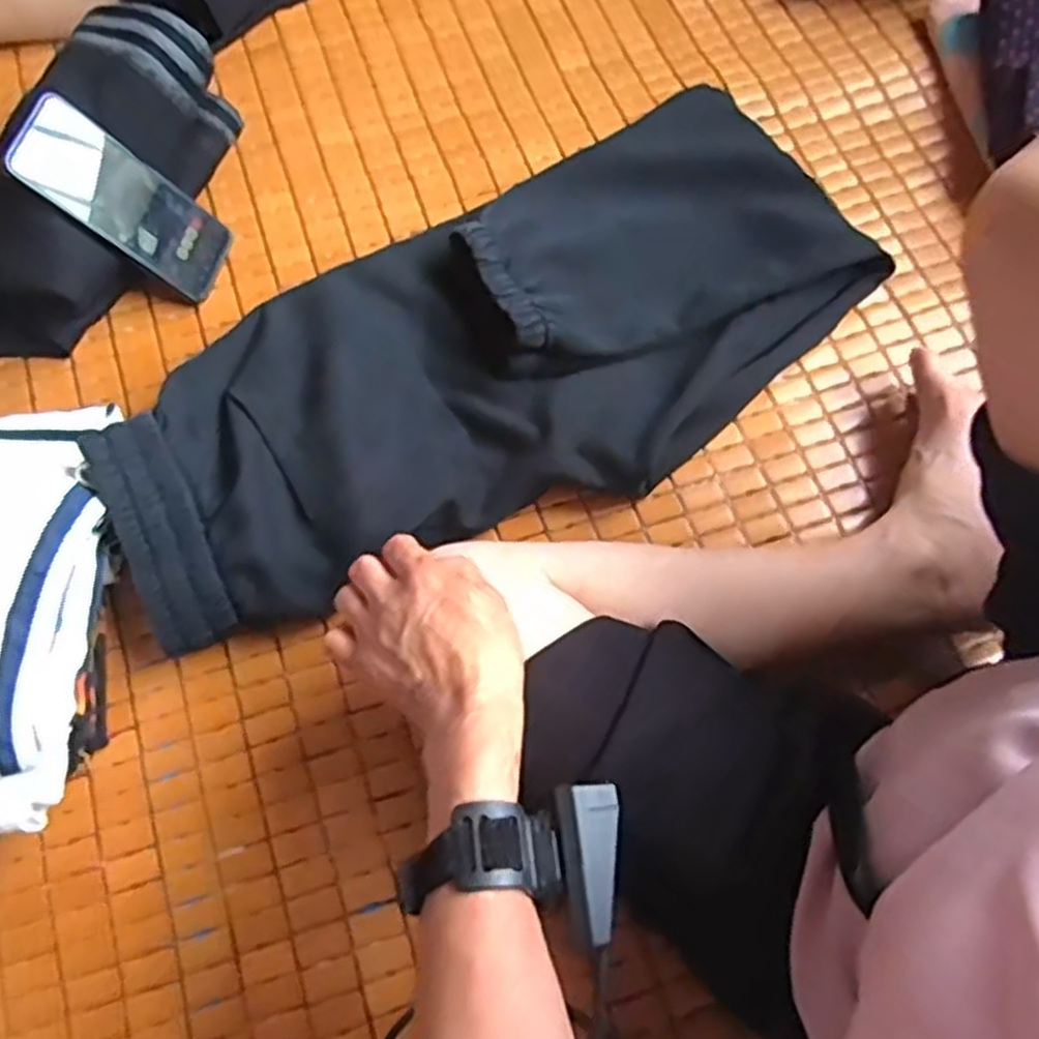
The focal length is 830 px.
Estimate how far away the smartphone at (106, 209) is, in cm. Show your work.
Edges: (22, 125), (220, 271)
Real size across the line of sight ≈ 19.2 cm
Size in pixels = √((220 - 22)² + (271 - 125)²) = 246 px
Depth = focal length × real size / size in pixels = 830 × 19.2 / 246 = 64.8 cm
